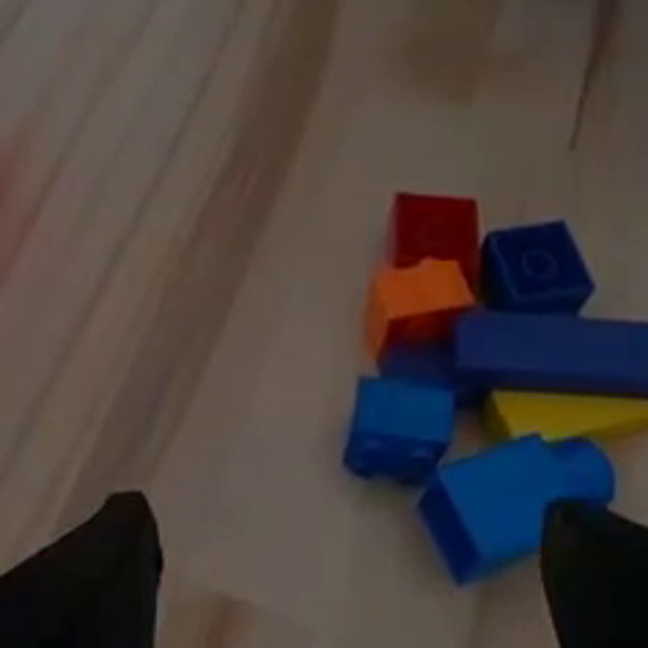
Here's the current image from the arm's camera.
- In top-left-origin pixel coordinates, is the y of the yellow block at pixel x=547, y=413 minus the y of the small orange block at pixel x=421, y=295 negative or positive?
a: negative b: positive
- b
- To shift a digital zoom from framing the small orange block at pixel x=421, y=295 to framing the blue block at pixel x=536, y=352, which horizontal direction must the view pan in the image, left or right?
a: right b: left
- a
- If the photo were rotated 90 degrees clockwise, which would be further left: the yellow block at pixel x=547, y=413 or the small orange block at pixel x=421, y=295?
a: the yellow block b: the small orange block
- a
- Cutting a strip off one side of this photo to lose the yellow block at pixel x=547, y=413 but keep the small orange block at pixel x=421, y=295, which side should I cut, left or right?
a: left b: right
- b
